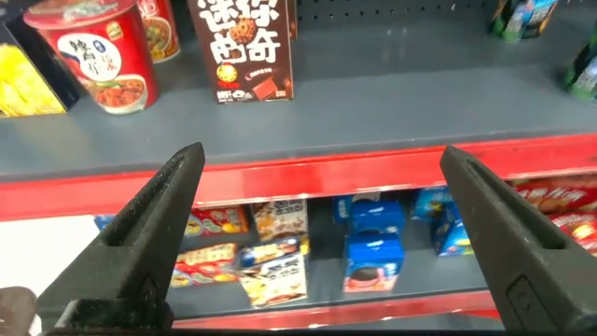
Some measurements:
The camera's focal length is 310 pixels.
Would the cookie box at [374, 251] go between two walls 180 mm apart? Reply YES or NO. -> YES
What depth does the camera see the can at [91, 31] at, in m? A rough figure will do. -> 0.26
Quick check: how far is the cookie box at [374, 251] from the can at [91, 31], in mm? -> 470
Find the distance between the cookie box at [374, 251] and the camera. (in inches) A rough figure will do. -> 20
